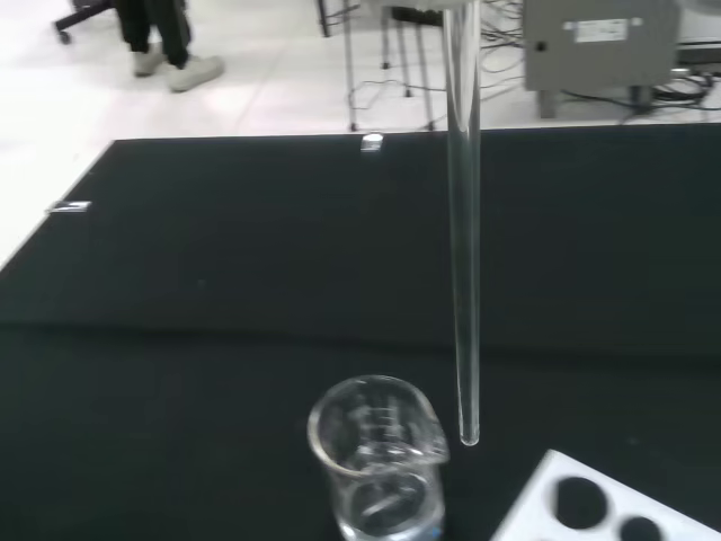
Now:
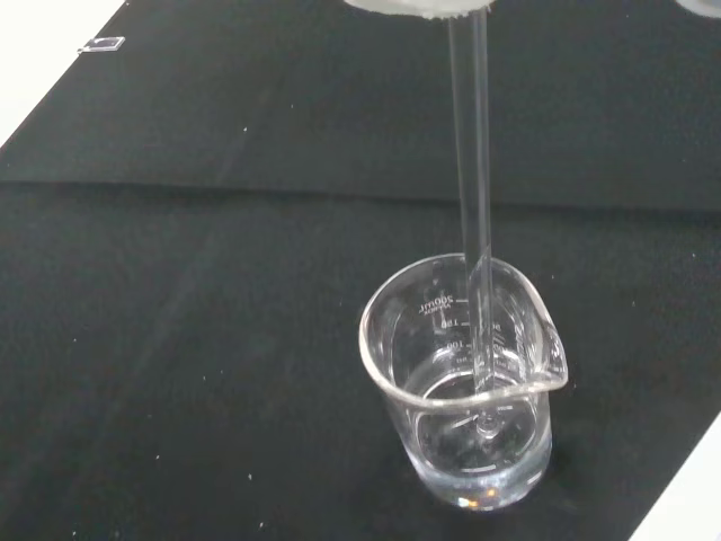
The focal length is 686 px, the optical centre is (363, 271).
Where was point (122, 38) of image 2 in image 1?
[89, 202]
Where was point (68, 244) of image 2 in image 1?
[52, 375]
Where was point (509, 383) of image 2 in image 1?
[412, 470]
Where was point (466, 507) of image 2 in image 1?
out of view
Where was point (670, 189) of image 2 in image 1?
[521, 330]
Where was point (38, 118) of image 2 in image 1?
[18, 269]
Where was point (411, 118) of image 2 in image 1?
[335, 274]
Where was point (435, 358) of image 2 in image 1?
[360, 453]
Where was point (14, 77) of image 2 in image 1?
out of view
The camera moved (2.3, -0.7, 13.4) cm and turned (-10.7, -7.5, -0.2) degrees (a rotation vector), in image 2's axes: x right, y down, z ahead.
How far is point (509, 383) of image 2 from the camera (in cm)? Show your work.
In image 1: (412, 470)
Lens distortion: small
With the camera's turn undone = (412, 470) rotated by (10.7, 7.5, 0.2) degrees = (500, 339)
Shift in y = 339 - 383 = -44 px
Pixels from centre = 339 - 271 = 68 px
Depth = (focal length · move down - pixels from centre · move ahead) / shift = (686 · (-0.7) - 68 · 13.4) / (-44) = (-480.2 - 911.2) / (-44) = -1391.4 / (-44) = 31.6 cm
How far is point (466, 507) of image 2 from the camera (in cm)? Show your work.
In image 1: out of view, so can't triangulate
Depth by eye ≈ 30.1 cm
